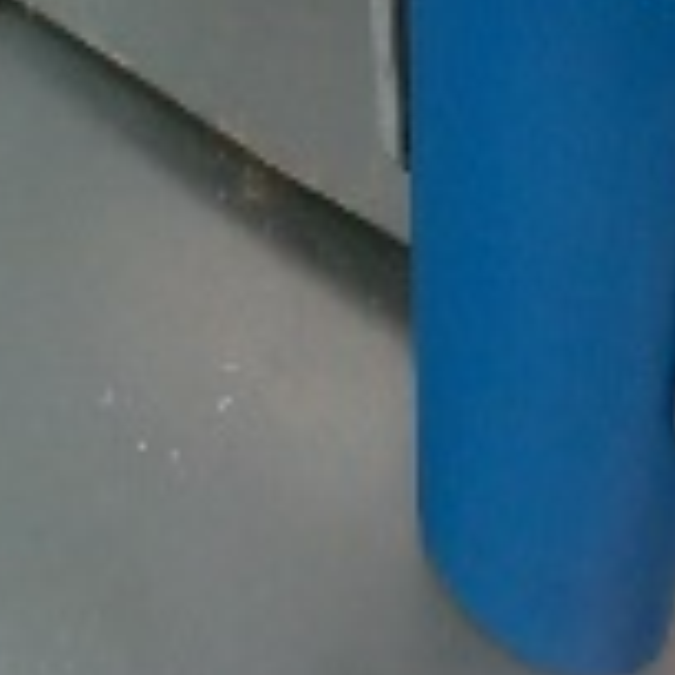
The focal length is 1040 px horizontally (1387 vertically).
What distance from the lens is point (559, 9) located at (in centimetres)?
11.9

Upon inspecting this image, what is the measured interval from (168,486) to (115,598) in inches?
0.82

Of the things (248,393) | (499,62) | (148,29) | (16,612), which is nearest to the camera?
(499,62)

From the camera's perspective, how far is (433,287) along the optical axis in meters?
0.160

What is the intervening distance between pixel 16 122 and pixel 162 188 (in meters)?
0.046

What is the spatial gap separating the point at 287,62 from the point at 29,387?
0.251 feet

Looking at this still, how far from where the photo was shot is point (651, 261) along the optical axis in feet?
0.443

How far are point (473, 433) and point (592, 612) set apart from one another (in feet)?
0.100

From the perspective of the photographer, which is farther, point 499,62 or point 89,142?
point 89,142

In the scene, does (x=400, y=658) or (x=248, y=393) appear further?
(x=248, y=393)

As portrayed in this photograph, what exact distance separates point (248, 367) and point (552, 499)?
0.084 metres

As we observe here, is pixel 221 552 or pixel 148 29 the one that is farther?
pixel 148 29

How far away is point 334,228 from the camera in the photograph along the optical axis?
245 mm

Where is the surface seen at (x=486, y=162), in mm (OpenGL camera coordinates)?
(20, 17, -136)

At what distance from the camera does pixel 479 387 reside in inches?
6.15

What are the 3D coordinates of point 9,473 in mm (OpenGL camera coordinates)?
(-63, -20, -214)

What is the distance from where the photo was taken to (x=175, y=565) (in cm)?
19.6

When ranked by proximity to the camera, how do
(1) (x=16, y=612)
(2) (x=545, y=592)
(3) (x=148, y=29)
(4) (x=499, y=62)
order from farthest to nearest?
1. (3) (x=148, y=29)
2. (1) (x=16, y=612)
3. (2) (x=545, y=592)
4. (4) (x=499, y=62)

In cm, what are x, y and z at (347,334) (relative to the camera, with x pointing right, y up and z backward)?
(0.3, 0.0, -22.5)

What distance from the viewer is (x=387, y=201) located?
223mm

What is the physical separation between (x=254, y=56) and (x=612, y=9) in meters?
0.141

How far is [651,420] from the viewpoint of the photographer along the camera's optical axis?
0.149 m

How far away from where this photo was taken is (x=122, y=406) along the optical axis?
22.0cm
